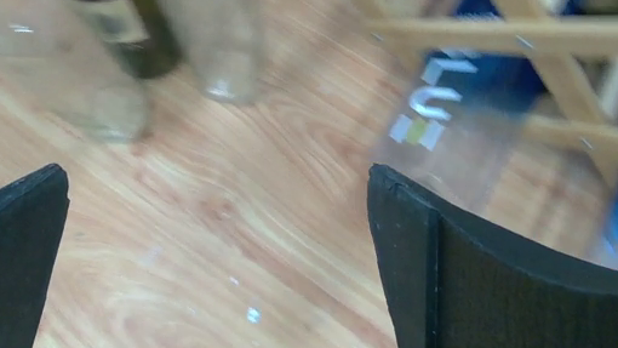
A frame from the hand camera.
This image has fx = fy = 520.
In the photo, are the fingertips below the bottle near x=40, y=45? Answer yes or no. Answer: Yes.
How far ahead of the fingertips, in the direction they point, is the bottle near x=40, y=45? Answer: 12.1 cm or so.
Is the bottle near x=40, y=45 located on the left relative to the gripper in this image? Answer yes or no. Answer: yes
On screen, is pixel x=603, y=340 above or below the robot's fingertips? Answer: Pixel x=603, y=340 appears below the robot's fingertips in the 2D image.
